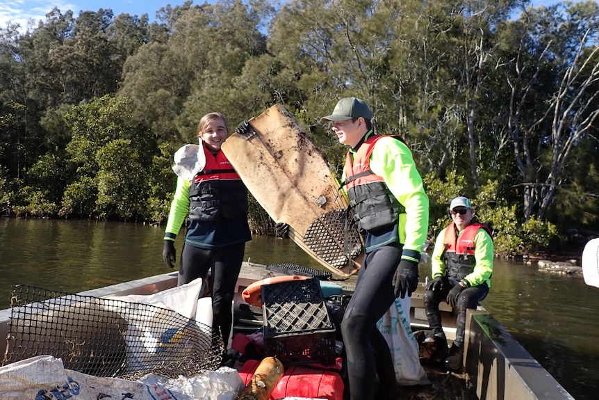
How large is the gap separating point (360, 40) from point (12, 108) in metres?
26.1

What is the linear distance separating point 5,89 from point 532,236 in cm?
4076

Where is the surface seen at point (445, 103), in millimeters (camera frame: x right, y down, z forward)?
(7441, -4914, 25969)

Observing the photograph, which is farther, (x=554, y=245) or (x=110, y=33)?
(x=110, y=33)

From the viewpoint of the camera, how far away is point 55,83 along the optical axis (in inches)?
1876

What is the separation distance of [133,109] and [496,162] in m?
24.3

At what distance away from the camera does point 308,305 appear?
11.5ft

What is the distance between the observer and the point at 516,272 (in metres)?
18.2

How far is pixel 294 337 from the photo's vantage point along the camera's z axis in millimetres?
3277

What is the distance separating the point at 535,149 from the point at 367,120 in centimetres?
2871

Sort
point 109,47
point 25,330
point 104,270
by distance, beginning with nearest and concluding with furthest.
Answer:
1. point 25,330
2. point 104,270
3. point 109,47

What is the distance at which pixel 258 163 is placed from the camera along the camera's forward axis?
13.8 ft

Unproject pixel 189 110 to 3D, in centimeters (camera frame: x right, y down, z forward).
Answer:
(-701, -566, 3250)

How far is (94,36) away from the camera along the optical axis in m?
49.8

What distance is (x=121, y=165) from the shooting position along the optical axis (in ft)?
108

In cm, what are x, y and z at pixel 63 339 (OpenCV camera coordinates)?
(-128, 76, 277)

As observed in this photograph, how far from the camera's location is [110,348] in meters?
3.06

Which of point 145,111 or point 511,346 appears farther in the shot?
point 145,111

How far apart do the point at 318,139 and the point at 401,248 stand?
23776 millimetres

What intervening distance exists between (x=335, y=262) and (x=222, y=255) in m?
0.89

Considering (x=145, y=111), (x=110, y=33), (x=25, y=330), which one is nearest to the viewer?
(x=25, y=330)

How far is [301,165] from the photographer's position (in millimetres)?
4406
